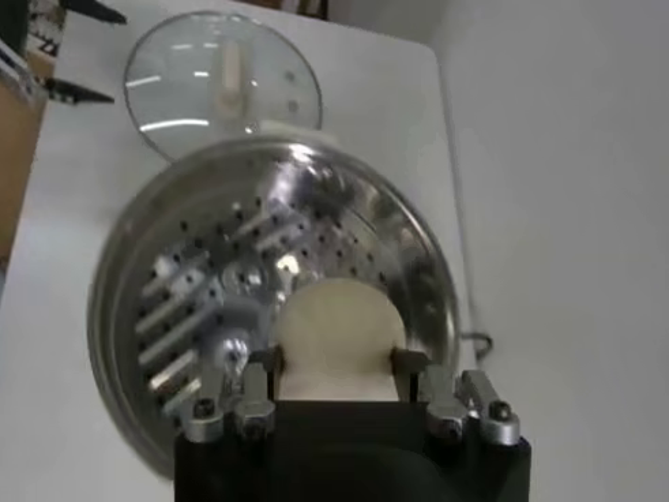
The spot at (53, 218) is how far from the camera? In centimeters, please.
51.5 cm

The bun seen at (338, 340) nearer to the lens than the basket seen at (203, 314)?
Yep

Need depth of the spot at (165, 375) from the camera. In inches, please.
14.5 in

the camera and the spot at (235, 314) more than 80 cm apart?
Nope

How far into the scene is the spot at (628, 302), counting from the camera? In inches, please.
17.1 in

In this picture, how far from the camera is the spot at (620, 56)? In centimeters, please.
46.7 cm

